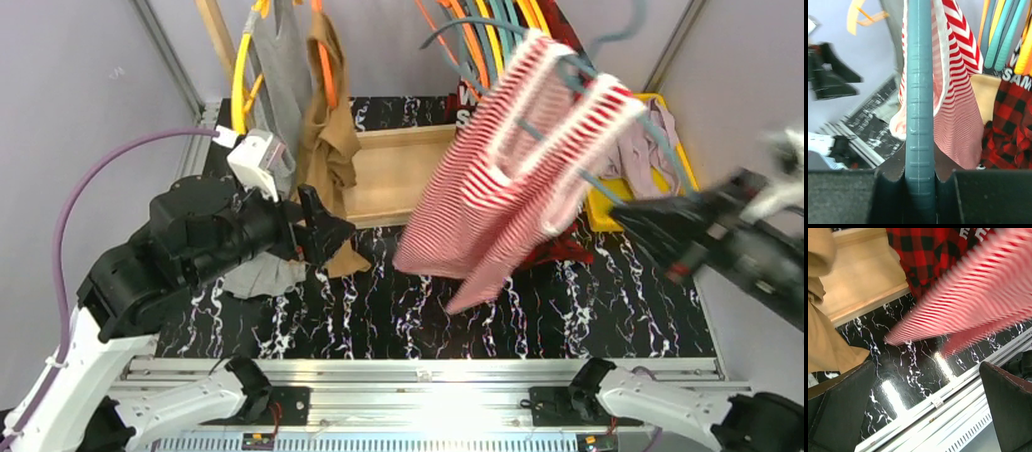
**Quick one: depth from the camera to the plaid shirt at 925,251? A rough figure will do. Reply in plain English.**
Roughly 0.53 m.

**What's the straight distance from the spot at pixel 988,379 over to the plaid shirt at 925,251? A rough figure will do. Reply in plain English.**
Looks like 0.50 m.

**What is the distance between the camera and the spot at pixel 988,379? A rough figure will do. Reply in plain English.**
Around 0.13 m.

